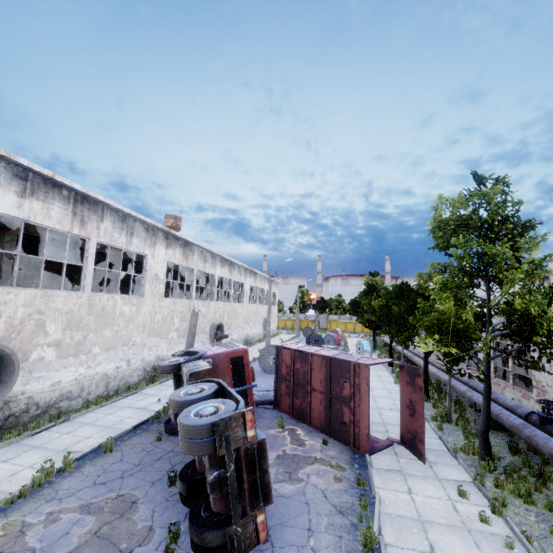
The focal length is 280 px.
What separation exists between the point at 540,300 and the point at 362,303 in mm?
17368

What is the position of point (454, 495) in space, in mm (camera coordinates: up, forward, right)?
(-6102, 7703, 4971)

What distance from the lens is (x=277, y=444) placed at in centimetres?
1022

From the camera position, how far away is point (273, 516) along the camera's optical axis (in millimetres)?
6691

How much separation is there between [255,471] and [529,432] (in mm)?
9581

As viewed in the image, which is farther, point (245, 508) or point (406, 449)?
point (406, 449)

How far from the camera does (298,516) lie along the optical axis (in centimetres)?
672

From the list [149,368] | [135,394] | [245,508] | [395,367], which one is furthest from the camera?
[395,367]

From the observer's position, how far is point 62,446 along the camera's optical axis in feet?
31.3

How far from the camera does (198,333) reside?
23469mm

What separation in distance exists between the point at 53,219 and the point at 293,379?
41.1 feet

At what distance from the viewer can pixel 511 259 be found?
8383mm

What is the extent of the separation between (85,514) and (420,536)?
778 cm

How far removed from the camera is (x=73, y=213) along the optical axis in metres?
12.5

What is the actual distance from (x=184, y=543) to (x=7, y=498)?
15.3 feet

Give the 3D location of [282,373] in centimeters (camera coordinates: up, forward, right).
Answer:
(-475, 1352, 32)

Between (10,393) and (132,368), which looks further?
(132,368)

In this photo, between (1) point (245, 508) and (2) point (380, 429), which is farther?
(2) point (380, 429)

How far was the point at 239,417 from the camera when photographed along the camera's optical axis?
5.79 metres

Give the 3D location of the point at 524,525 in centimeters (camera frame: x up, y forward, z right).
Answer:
(-602, 668, 598)

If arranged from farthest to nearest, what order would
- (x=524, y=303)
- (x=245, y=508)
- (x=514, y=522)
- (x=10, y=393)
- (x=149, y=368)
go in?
(x=149, y=368), (x=10, y=393), (x=524, y=303), (x=514, y=522), (x=245, y=508)

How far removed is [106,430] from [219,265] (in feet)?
59.6

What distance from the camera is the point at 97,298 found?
13711mm
